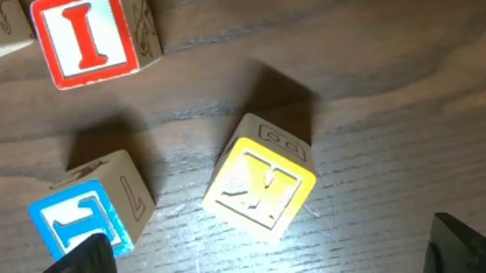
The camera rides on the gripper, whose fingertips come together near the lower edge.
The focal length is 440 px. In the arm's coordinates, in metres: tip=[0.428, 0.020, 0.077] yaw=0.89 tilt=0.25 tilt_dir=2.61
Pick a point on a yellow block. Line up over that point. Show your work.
Yellow block: at (264, 184)
Where the gripper would land: (264, 172)
Offset right in the image ≈ 0.000 m
Offset up in the image ≈ -0.004 m
Image right, in the arm's axes = (cos(yaw), sin(yaw)) = (cos(0.89), sin(0.89)) = (0.629, 0.777)
Image up, in the arm's axes = (-sin(yaw), cos(yaw)) = (-0.777, 0.629)
Move = offset right × image right + offset up × image up = 0.000 × (0.629, 0.777) + (-0.004) × (-0.777, 0.629) = (0.003, -0.003) m
New position = tip + move = (0.428, 0.020) + (0.003, -0.003) = (0.431, 0.017) m
Length of the move = √(0.003² + (-0.003)²) = 0.004 m
Lined up before the move (within 0.02 m)? 0.004 < 0.02, so yes
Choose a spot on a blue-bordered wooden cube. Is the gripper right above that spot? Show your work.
Blue-bordered wooden cube: at (100, 202)
Where the gripper would land: (264, 172)
Offset right in the image ≈ -0.058 m
Offset up in the image ≈ -0.012 m
Image right, in the arm's axes = (cos(yaw), sin(yaw)) = (cos(0.89), sin(0.89)) = (0.629, 0.777)
Image up, in the arm's axes = (-sin(yaw), cos(yaw)) = (-0.777, 0.629)
Move = offset right × image right + offset up × image up = -0.058 × (0.629, 0.777) + (-0.012) × (-0.777, 0.629) = (-0.027, -0.053) m
New position = tip + move = (0.428, 0.020) + (-0.027, -0.053) = (0.401, -0.033) m
Length of the move = √((-0.027)² + (-0.053)²) = 0.059 m
Lined up (within 0.02 m)? 0.059 ≥ 0.02, so no
